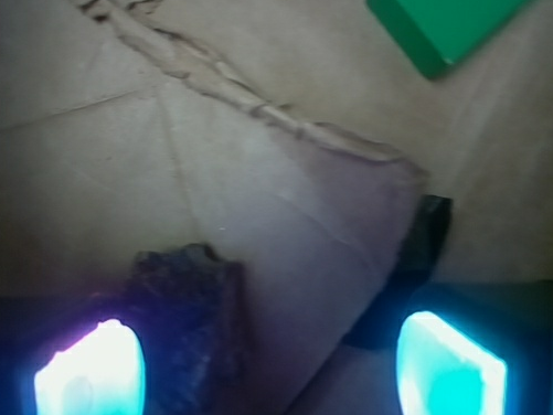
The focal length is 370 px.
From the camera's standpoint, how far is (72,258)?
0.12m

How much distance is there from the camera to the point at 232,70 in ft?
0.35

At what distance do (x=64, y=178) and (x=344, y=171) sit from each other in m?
0.09

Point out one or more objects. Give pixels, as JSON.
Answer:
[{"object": "rock", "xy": [189, 325]}]

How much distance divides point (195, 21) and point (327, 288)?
0.295 ft

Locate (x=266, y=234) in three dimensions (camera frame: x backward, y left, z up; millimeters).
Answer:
(-113, 3, -8)

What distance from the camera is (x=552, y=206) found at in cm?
10.6

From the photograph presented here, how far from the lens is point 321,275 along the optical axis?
11.3cm

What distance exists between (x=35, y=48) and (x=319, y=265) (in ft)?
0.38

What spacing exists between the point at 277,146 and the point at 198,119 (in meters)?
0.03

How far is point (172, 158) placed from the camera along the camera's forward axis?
0.11 metres

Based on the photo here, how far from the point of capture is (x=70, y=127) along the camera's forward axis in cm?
11.2

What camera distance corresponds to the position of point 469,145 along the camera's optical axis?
0.10m

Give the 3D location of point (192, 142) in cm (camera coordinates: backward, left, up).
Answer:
(-11.1, 2.6, 2.0)

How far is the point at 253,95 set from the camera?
10.6 centimetres
